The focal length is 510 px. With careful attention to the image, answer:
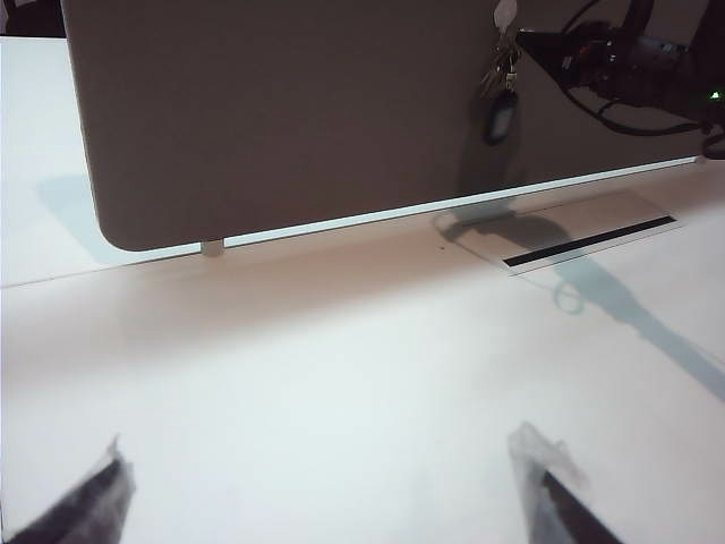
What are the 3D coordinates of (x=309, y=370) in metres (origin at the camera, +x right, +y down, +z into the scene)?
(-0.054, 0.083, 0.441)

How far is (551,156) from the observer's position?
0.74 m

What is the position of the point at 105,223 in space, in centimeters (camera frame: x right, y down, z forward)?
(-23.5, -4.4, 45.7)

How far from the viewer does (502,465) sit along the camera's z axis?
0.40 m

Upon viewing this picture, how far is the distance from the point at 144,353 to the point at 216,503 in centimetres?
14.9

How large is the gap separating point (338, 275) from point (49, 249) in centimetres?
28.3

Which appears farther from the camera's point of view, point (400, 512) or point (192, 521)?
point (400, 512)

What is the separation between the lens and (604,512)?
0.38m

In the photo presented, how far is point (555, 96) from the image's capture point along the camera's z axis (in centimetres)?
66.0

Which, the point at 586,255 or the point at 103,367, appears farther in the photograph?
the point at 586,255

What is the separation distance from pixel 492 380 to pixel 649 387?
16.1 centimetres

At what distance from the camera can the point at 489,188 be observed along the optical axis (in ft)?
2.32

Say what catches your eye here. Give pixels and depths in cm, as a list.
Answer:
- white table (341,375): 44.3 cm

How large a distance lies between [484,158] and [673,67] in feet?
0.81

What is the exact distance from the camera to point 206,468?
35.8 centimetres

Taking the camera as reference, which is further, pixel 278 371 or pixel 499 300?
pixel 499 300

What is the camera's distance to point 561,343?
1.726ft

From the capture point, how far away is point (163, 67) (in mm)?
399
